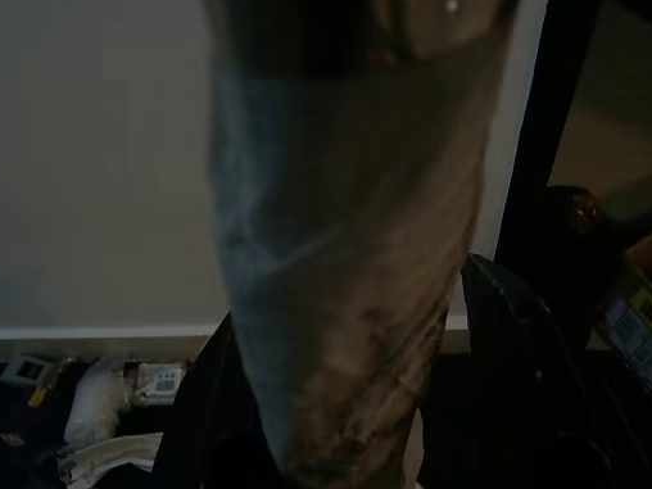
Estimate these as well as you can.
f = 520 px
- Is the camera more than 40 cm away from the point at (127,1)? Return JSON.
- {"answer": false}
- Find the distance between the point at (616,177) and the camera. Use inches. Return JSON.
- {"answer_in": 32.2}
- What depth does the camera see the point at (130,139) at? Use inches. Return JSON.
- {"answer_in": 16.3}
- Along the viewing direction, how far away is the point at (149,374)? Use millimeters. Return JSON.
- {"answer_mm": 706}
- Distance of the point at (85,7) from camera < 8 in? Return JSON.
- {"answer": false}
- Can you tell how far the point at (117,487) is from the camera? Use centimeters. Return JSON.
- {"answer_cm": 64.1}
